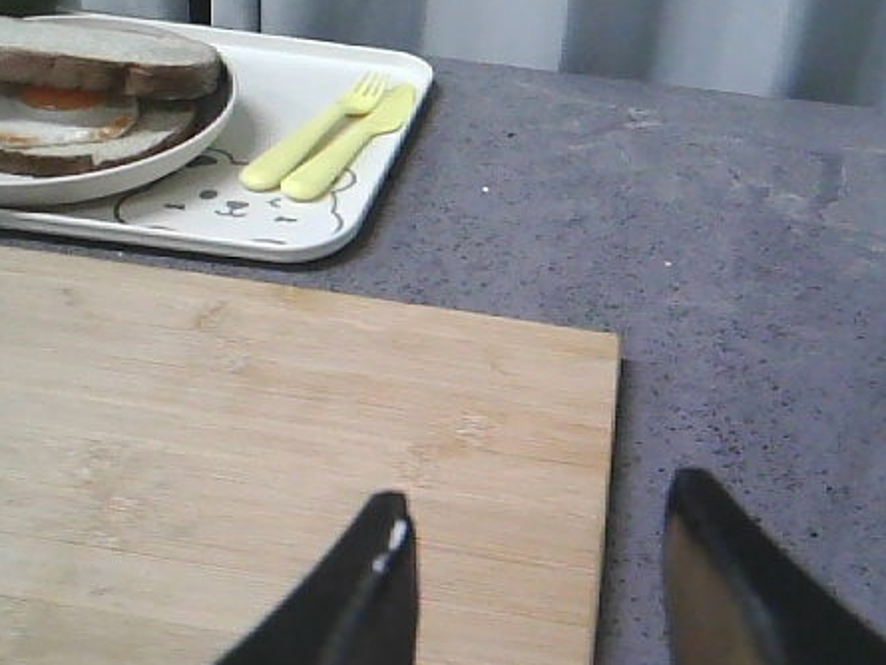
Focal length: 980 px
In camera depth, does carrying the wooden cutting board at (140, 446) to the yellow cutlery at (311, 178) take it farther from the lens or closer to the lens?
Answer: farther
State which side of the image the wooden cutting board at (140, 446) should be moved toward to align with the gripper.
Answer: right
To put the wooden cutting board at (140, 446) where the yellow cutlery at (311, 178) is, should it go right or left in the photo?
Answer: right
